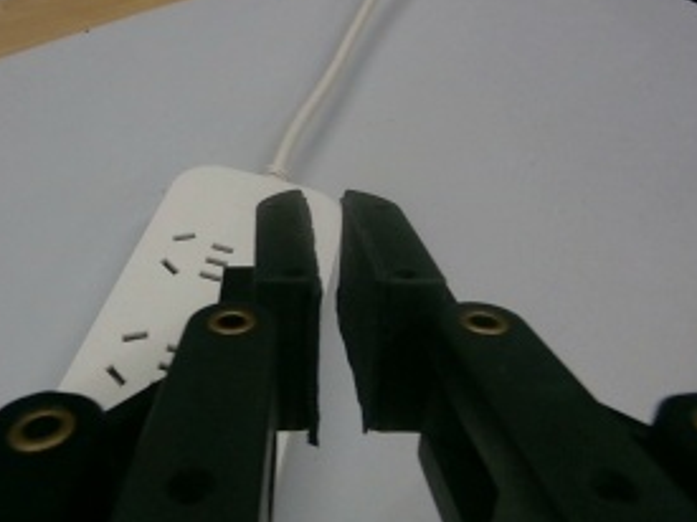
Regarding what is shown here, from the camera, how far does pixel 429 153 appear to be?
29.6 cm

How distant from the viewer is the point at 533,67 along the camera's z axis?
1.199 feet

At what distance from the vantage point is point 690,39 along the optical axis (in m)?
0.42

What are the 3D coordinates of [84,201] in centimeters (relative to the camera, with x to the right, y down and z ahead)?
(-11.8, -2.7, 23.4)

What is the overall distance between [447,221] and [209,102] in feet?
0.46

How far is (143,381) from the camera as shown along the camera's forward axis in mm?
157

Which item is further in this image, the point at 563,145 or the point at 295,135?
the point at 563,145

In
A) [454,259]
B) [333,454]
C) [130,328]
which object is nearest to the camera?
[130,328]

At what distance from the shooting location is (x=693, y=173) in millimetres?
321

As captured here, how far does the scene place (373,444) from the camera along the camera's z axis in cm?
19.3

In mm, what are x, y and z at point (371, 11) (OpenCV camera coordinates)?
(14, -170, 378)

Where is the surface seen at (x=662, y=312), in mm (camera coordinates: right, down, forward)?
(135, 23, 254)

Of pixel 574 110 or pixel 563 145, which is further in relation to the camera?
pixel 574 110

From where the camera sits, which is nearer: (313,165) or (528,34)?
(313,165)

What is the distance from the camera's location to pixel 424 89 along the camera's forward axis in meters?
0.33

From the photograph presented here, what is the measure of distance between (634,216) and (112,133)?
0.26 meters

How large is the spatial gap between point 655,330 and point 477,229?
0.276 feet

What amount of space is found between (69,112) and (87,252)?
0.313 ft

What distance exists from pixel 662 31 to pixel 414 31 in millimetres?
189

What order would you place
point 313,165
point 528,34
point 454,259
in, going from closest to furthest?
1. point 454,259
2. point 313,165
3. point 528,34

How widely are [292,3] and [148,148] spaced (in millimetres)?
171

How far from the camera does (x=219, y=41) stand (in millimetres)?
329

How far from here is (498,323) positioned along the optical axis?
0.08 m
